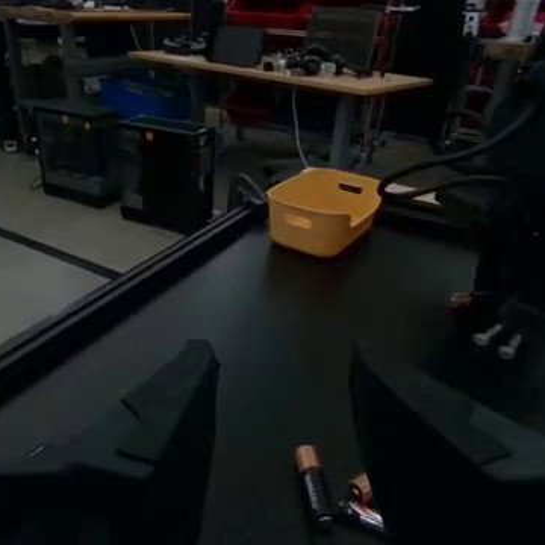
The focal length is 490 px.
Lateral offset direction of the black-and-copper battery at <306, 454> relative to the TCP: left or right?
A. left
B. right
B. right
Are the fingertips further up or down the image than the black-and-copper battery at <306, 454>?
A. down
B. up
B. up
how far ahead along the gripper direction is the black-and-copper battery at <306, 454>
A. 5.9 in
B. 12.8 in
A. 5.9 in
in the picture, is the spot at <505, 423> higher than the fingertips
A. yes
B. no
B. no
